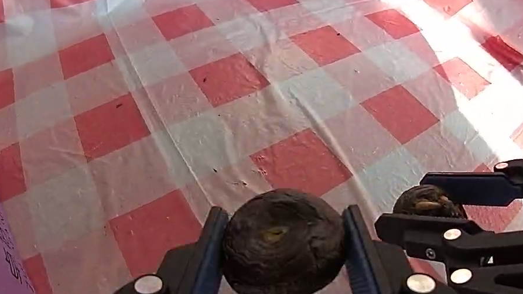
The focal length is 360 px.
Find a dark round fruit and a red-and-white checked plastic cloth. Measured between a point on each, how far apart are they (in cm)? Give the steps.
Dark round fruit: at (283, 243), depth ≈ 10.0 cm
Red-and-white checked plastic cloth: at (163, 45), depth ≈ 34.4 cm
Gap across the image ≈ 17.0 cm
Depth gap = 34.4 - 10.0 = 24.4 cm
Total distance = √(gap across the image² + depth gap²) = √(17.0² + 24.4²) = 29.7 cm
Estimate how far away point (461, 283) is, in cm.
9.7
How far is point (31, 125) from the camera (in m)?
0.260
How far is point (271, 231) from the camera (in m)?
0.104
